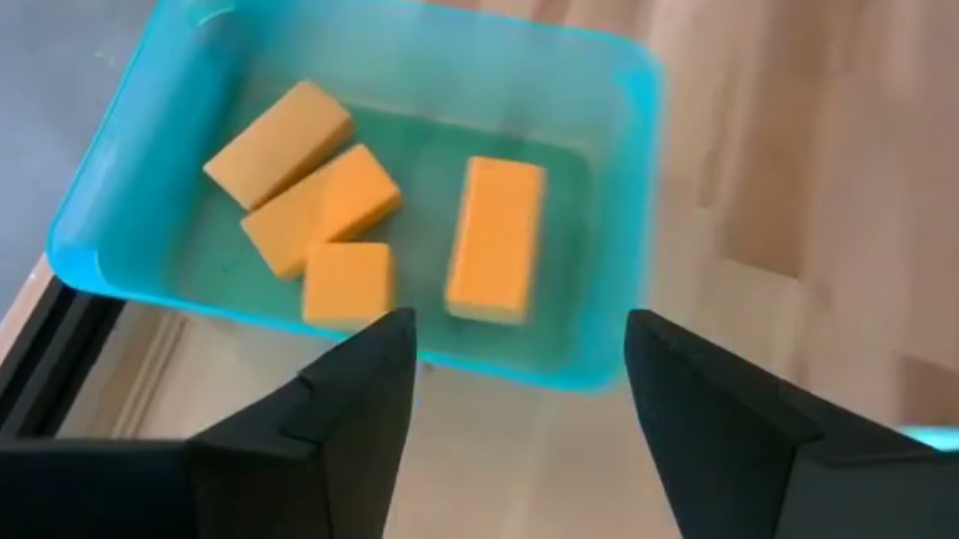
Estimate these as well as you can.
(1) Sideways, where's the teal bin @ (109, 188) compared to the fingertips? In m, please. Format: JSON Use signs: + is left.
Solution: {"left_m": 0.14}
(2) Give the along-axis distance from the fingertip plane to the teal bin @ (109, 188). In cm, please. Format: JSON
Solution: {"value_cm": 8}
